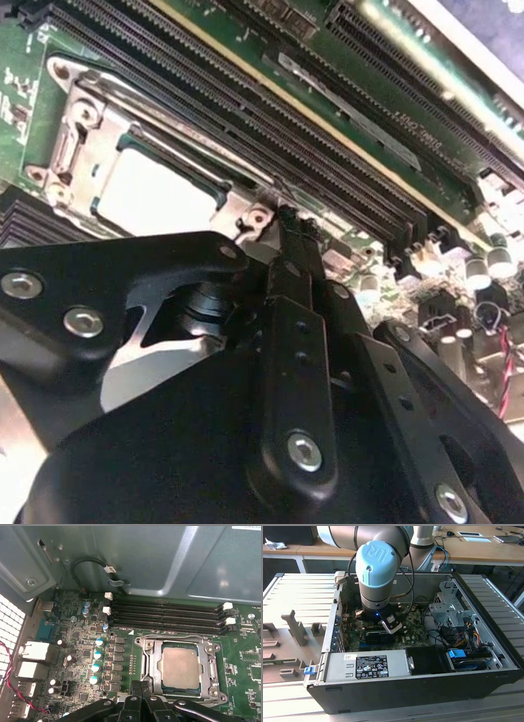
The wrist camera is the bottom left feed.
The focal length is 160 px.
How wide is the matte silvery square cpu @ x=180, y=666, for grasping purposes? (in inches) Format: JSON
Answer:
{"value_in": 1.7}
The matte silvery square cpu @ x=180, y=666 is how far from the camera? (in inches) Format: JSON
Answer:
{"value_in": 6.9}
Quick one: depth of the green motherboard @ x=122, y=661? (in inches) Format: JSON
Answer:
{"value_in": 7.2}
